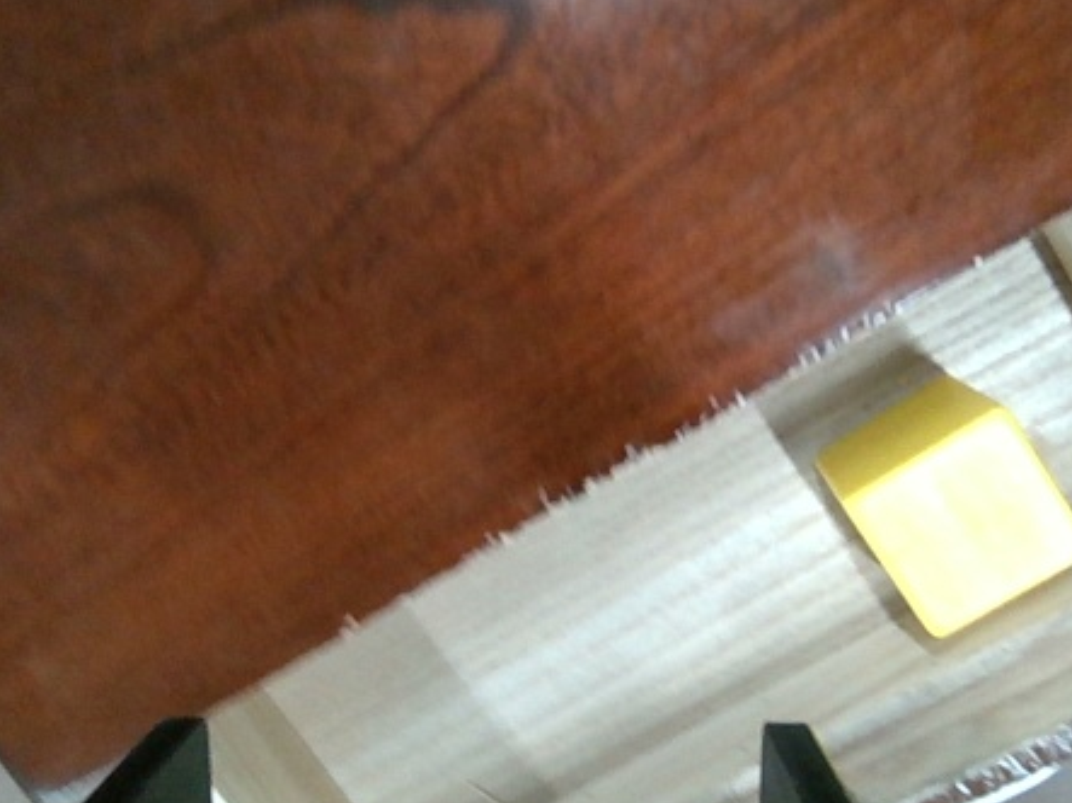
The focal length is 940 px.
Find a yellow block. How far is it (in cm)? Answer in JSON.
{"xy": [942, 484], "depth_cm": 25.0}
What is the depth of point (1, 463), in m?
0.240
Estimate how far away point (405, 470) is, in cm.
22.6
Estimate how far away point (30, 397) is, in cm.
23.5
